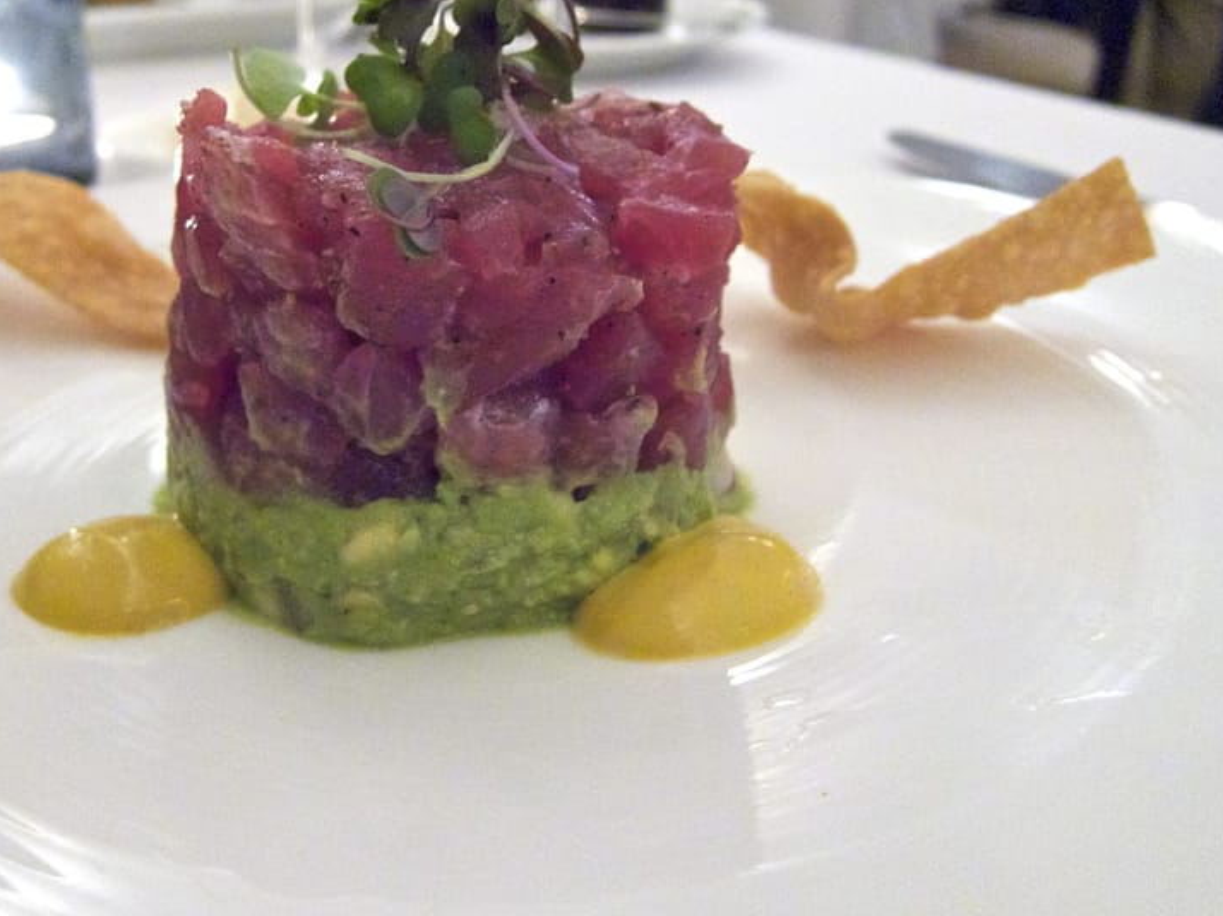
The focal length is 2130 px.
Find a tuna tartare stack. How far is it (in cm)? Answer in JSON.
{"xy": [449, 324], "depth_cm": 27.1}
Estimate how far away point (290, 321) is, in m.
0.28
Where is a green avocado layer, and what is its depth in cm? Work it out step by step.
Location: (434, 547)
Opposite edges: (213, 557), (747, 500)
Apparent span = √((747 - 213)² + (557 - 500)²) = 537 px
Physical span ≈ 7.0 cm
Depth = focal length · physical span / apparent span = 2130 · 7.0 / 537 = 27.8 cm
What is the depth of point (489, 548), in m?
0.28
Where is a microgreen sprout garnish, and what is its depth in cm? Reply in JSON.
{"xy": [444, 64], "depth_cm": 28.0}
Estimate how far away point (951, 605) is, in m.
0.27
